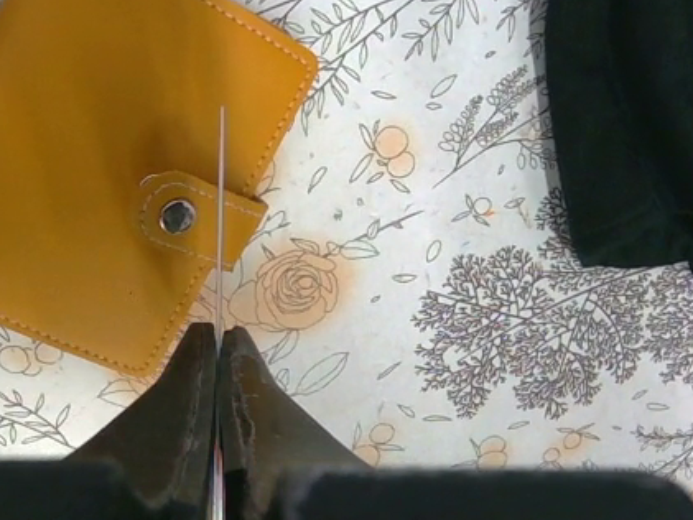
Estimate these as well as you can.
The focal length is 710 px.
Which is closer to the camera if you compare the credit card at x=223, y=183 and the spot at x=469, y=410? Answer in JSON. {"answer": "credit card at x=223, y=183"}
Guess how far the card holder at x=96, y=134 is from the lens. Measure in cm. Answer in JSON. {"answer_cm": 17.5}
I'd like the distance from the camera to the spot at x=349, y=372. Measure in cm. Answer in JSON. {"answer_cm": 23.5}
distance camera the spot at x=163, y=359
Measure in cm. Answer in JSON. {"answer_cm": 20.4}
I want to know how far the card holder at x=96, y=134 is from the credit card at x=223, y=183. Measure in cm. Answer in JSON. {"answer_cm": 3.6}
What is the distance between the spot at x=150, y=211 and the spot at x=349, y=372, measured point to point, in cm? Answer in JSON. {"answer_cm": 8.9}
